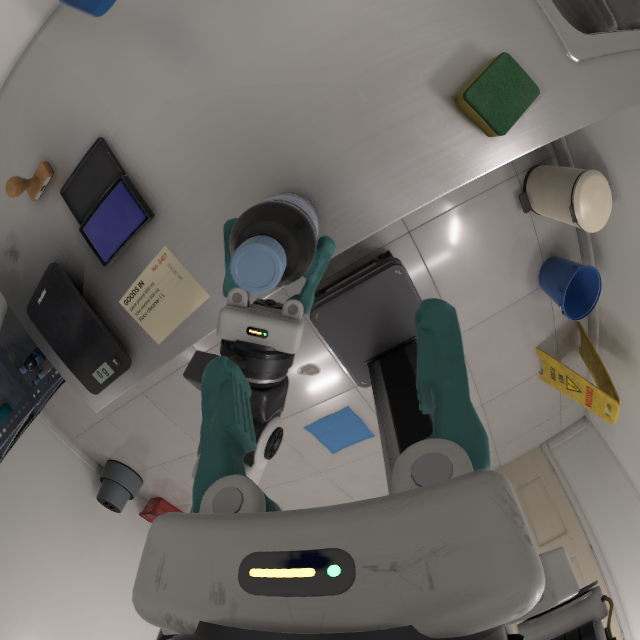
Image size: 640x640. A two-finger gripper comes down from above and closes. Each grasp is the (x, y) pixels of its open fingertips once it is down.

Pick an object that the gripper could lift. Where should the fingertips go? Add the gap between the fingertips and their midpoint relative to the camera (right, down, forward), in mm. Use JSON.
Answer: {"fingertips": [[18, 161], [29, 207]], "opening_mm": 76, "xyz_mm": [-416, -191, 245]}

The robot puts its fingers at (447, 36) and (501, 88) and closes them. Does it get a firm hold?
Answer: No

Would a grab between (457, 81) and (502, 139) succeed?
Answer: Yes

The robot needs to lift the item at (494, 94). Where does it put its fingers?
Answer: [[467, 68], [518, 123]]

